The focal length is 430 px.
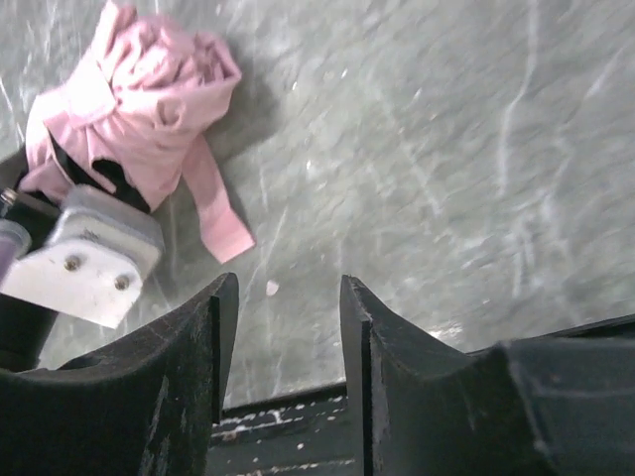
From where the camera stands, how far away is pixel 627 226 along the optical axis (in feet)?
0.688

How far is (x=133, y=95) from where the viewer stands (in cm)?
22.3

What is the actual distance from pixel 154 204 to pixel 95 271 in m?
0.124

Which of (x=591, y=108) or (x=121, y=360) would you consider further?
(x=591, y=108)

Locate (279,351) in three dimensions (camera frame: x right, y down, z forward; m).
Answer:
(-0.026, 0.077, 0.291)

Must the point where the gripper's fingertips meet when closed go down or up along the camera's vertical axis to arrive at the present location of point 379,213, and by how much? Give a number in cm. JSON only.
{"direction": "up", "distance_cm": 3.2}

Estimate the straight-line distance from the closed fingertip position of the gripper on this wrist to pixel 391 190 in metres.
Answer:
0.120

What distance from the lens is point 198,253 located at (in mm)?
303

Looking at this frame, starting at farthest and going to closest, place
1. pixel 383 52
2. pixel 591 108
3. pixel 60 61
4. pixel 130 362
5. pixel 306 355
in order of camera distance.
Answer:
pixel 60 61 > pixel 306 355 > pixel 383 52 > pixel 591 108 > pixel 130 362

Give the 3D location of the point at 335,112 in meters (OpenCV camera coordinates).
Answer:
(0.011, -0.074, 0.253)

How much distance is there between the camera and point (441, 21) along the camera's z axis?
0.738 feet

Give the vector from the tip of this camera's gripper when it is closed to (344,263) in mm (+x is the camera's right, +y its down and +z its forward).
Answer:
(26, -3, 116)

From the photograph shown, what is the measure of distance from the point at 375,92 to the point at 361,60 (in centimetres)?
2.0

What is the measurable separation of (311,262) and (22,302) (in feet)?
0.516

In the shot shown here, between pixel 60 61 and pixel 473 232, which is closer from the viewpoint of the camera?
pixel 473 232

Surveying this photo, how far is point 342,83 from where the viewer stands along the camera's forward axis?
0.815 feet

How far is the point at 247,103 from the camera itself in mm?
272

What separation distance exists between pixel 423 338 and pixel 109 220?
129mm

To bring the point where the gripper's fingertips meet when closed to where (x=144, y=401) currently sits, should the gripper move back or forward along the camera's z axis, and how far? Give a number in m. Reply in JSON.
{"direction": "back", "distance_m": 0.082}

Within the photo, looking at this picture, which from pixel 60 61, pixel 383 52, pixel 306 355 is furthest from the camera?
pixel 60 61

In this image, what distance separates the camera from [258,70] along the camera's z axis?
0.873 feet

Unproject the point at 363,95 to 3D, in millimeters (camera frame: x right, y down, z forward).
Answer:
(26, -81, 245)

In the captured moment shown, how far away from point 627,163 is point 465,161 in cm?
7.3

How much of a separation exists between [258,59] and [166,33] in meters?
0.060

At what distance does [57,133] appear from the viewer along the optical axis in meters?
0.231

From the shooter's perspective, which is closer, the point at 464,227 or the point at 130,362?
the point at 130,362

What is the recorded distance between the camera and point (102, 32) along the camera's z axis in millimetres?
220
